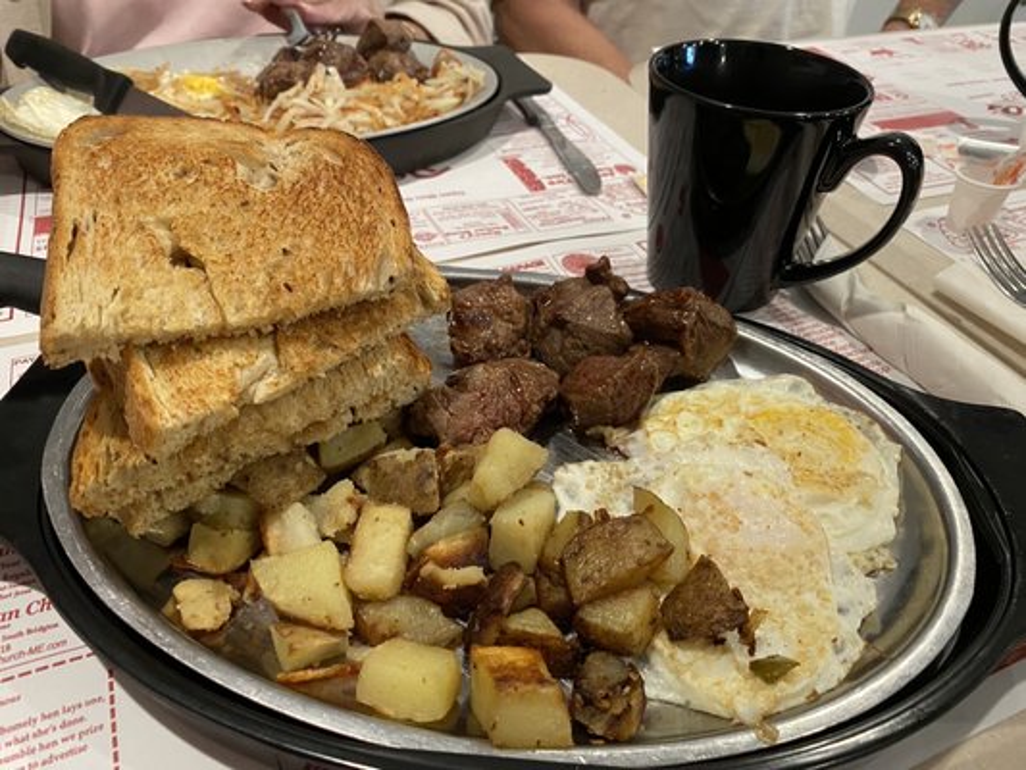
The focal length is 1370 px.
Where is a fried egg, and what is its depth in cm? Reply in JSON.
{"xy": [761, 530], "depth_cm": 44.0}
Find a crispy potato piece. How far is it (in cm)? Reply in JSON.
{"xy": [613, 557], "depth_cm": 40.7}
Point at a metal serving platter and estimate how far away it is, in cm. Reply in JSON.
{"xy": [666, 726], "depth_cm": 38.9}
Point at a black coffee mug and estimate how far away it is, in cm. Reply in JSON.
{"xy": [755, 164], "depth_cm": 52.9}
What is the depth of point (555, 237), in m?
0.654
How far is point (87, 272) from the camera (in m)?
0.425
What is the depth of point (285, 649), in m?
0.388
